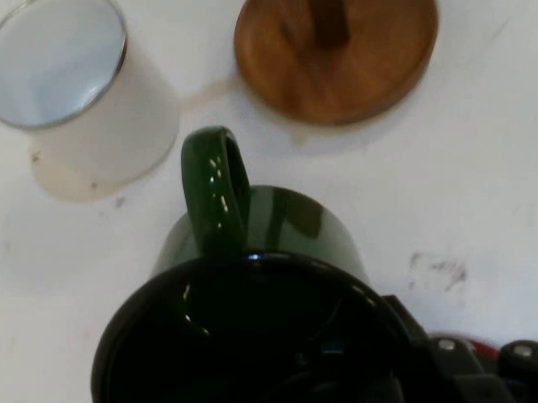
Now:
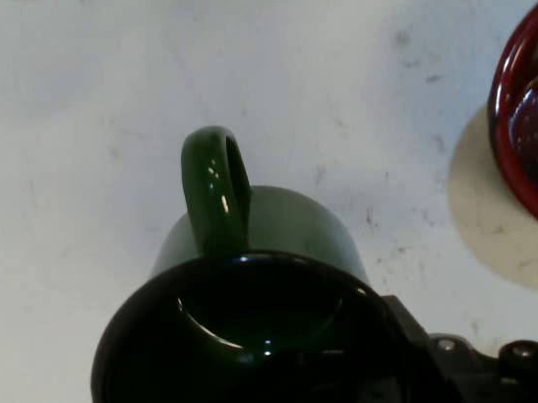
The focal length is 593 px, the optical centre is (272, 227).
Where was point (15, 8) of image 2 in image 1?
[50, 199]
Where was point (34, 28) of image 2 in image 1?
[59, 220]
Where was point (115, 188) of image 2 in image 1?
[74, 363]
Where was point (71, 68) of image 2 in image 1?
[75, 258]
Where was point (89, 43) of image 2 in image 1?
[96, 244]
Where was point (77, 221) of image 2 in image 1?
[33, 381]
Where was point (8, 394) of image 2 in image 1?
out of view
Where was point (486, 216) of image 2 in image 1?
out of view
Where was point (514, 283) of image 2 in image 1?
out of view
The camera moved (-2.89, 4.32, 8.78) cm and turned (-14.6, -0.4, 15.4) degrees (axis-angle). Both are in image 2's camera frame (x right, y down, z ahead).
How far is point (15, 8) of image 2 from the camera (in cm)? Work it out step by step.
Same point in image 1: (50, 199)
Lens distortion: small
Corrected for the turn = (50, 199) rotated by (14.6, 0.4, -15.4) degrees = (28, 107)
Disparity in y = 107 - 8 = 99 px
Pixels from centre = 107 - 227 = -120 px
Depth = (focal length · move down - pixels from centre · move ahead) / disparity = (593 · 4.32 - (-120) · 8.78) / 99 = (2561.76 - (-1053.6)) / 99 = 3615.36 / 99 = 36.5 cm
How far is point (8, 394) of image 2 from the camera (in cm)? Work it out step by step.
Same point in image 1: out of view, so can't triangulate
Estimated depth ≈ 37.0 cm
